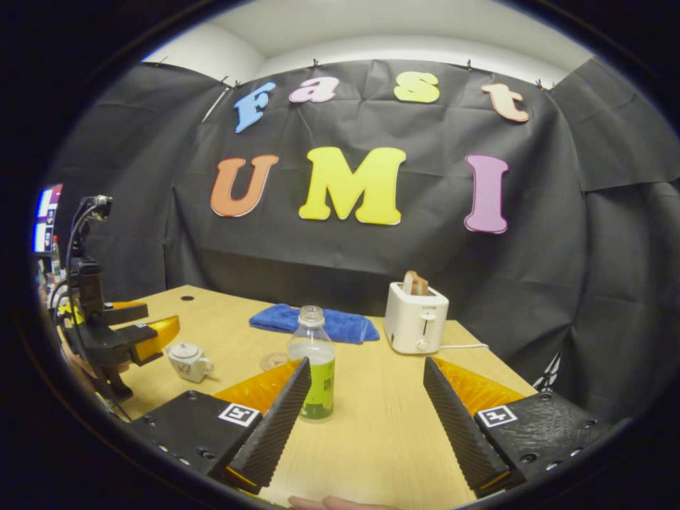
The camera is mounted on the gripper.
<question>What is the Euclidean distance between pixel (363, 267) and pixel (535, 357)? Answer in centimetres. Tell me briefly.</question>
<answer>The vector from pixel (363, 267) to pixel (535, 357) has a length of 77 centimetres.</answer>
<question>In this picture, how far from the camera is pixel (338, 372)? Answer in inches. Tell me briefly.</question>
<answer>The distance between the lens and pixel (338, 372) is 16 inches.</answer>
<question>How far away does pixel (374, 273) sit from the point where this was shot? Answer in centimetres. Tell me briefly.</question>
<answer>Looking through the camera, pixel (374, 273) is about 75 centimetres away.</answer>
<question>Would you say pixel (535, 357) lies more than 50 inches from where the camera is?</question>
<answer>No</answer>
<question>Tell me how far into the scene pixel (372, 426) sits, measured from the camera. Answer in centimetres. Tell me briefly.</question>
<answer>The depth of pixel (372, 426) is 25 centimetres.</answer>
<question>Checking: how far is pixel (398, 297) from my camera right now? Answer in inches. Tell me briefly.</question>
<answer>Pixel (398, 297) is at a depth of 21 inches.</answer>
